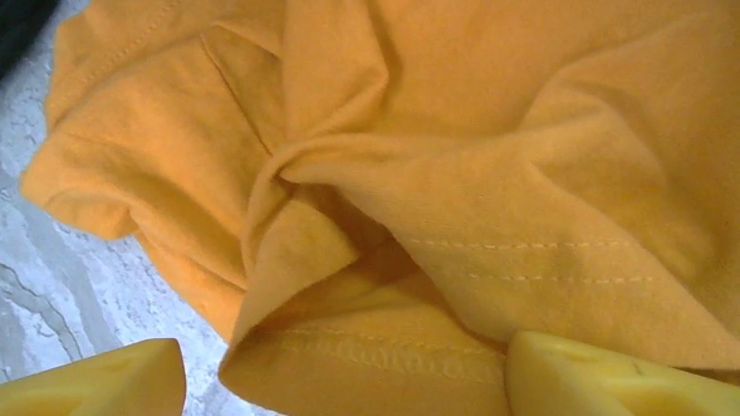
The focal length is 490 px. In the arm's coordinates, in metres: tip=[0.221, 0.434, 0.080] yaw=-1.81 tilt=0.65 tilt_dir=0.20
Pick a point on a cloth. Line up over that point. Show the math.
Cloth: pixel (408, 148)
Where the gripper would land: (377, 336)
Error right in the picture ~ 0.009 m
Error up in the picture ~ 0.044 m
Picture right, in the arm's axes = (cos(yaw), sin(yaw)) = (cos(-1.81), sin(-1.81)) = (-0.237, -0.972)
Picture up, in the arm's axes = (-sin(yaw), cos(yaw)) = (0.972, -0.237)
Move = error right * picture right + error up * picture up = 0.009 * (-0.237, -0.972) + 0.044 * (0.972, -0.237) = (0.041, -0.019) m
Goal = tip + move = (0.221, 0.434) + (0.041, -0.019) = (0.262, 0.415) m
Distance to move = sqrt(0.041**2 + (-0.019)**2) = 0.045 m
Lined up before the move (within 0.02 m)? 0.045 >= 0.02, so no
